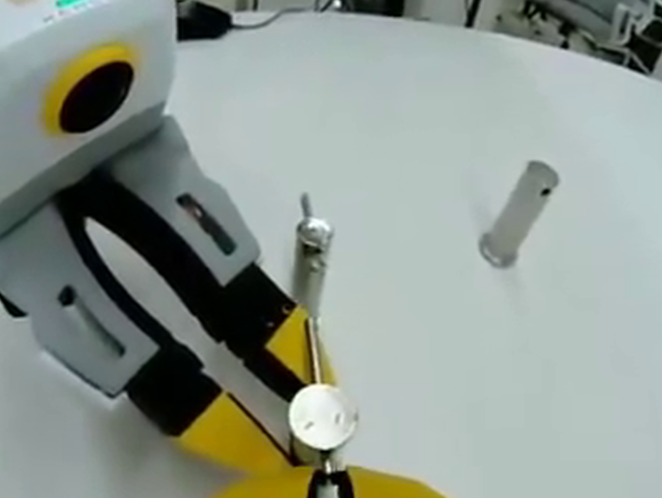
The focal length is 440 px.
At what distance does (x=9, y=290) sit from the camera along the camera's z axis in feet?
0.329

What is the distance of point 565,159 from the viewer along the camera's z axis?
0.337 m

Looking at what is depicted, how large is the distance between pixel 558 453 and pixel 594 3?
2.701 m

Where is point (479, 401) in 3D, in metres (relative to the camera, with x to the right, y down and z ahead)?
(0.070, 0.070, 0.190)

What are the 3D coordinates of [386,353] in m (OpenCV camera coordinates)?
(0.026, 0.048, 0.201)

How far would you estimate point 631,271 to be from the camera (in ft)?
0.857

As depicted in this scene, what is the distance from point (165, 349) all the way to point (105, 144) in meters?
0.063

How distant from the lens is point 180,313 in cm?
20.0

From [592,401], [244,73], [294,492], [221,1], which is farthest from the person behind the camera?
[221,1]

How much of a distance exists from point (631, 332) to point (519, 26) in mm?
2977

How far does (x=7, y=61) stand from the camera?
0.062m

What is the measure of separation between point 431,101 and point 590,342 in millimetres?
236

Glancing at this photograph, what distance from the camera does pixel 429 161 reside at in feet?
0.987

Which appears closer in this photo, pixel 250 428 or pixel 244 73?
pixel 250 428

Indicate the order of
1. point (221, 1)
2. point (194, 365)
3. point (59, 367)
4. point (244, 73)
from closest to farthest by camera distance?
1. point (194, 365)
2. point (59, 367)
3. point (244, 73)
4. point (221, 1)

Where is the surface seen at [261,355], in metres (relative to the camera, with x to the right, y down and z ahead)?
(-0.022, 0.034, 0.138)

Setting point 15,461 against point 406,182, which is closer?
point 15,461

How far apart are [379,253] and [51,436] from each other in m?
0.190

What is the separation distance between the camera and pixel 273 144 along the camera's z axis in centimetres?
29.2

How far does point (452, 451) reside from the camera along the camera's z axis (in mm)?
173

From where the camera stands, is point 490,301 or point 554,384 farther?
point 490,301

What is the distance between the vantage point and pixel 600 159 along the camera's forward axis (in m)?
0.351

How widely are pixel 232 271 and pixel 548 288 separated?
0.623 ft
